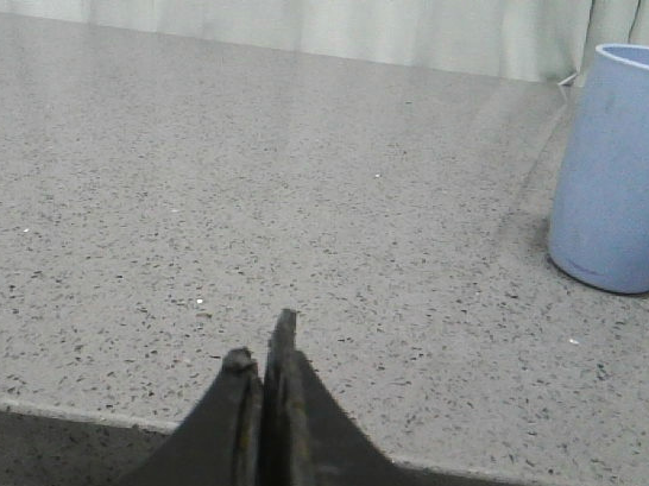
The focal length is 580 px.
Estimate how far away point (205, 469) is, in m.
0.073
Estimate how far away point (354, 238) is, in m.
0.313
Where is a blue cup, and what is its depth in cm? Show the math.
Pixel: (599, 237)
Edge pixels: (599, 45), (599, 286)
Size in the image = 286 - 45 = 241 px
True size ~ 11.4 cm
Depth = focal length * true size / size in the image = 580 * 11.4 / 241 = 27.4 cm
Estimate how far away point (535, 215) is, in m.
0.364
